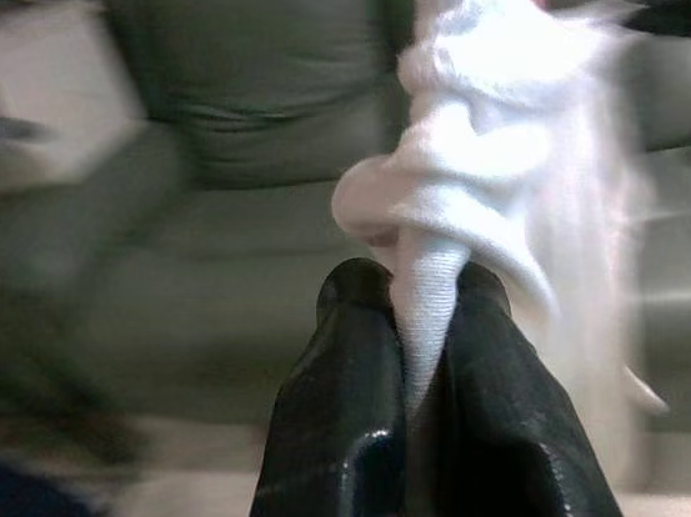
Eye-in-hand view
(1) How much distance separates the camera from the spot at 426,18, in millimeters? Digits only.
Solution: 82
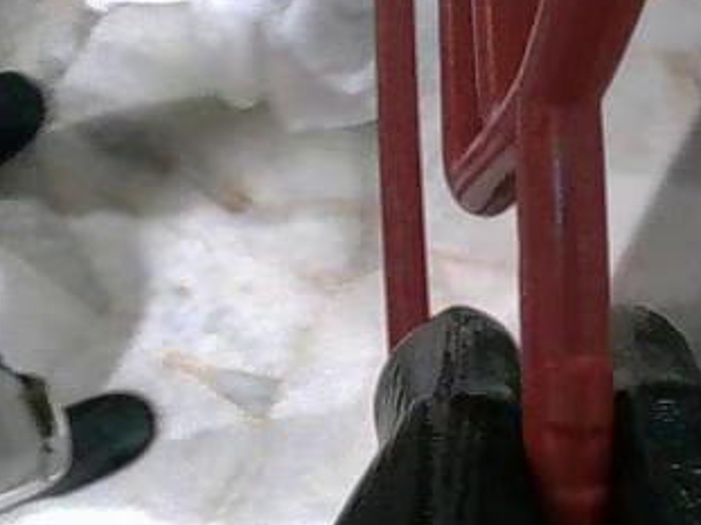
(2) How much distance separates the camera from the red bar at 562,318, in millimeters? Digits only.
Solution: 66
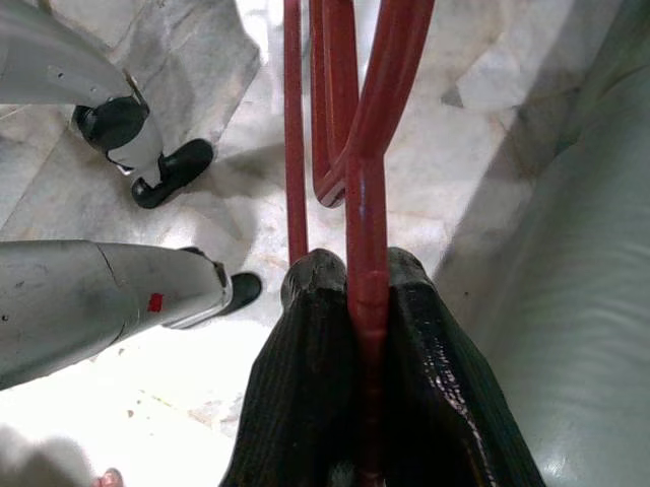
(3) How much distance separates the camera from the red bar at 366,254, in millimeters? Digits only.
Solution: 69
